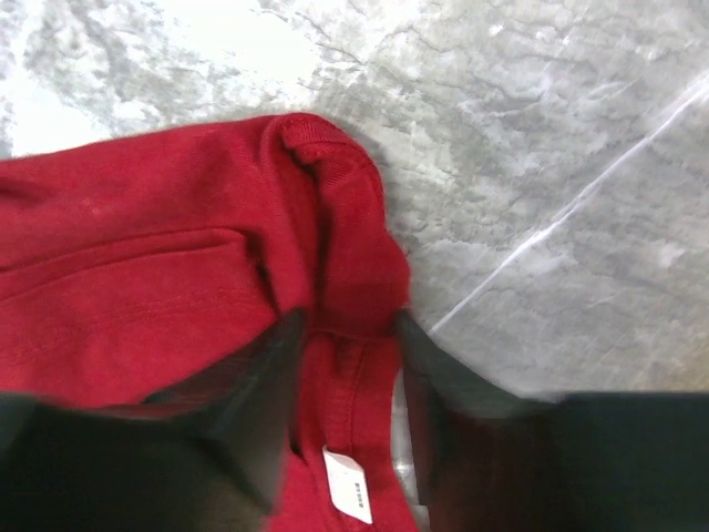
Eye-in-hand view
**Which is nearest the camera out of the small white tag and the surface at <623, 258>? Answer 'can't see it' if you can't see it.**
the surface at <623, 258>

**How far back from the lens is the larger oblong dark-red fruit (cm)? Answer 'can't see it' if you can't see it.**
can't see it

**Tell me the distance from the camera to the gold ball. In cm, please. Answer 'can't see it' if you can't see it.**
can't see it

